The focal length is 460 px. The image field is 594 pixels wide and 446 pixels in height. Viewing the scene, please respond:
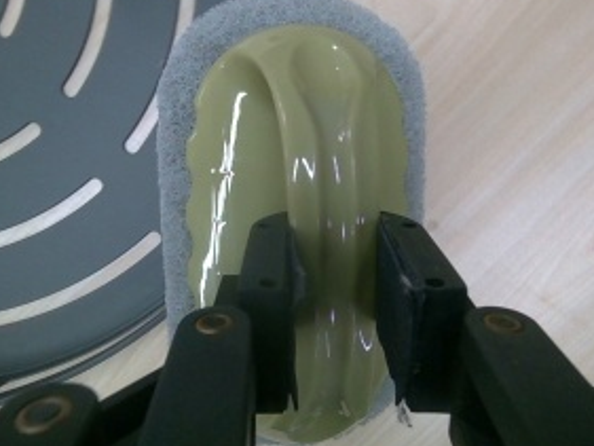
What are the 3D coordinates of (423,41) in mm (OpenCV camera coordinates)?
(67, -96, 242)

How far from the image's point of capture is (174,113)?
0.124 meters

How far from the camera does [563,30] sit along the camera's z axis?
249 millimetres

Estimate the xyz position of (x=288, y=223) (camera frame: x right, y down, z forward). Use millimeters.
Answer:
(-2, 0, 102)

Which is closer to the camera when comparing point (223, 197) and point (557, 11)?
point (223, 197)

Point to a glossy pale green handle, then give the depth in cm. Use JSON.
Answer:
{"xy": [322, 127], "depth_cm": 10.2}

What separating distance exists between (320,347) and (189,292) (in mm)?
55

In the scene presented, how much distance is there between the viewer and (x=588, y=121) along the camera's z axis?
25.8cm

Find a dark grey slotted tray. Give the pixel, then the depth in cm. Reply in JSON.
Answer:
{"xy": [1, 180], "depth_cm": 23.0}

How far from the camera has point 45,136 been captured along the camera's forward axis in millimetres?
230

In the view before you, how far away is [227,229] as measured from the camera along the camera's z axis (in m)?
0.120

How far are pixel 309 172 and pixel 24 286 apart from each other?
20.8 cm

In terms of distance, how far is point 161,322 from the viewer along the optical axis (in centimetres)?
24.9

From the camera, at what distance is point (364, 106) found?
105mm

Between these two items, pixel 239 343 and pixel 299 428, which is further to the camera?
pixel 299 428

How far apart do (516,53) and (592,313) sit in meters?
0.159

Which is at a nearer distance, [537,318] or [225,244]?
[225,244]

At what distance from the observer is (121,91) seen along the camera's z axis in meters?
0.231

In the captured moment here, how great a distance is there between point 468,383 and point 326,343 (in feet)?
0.128
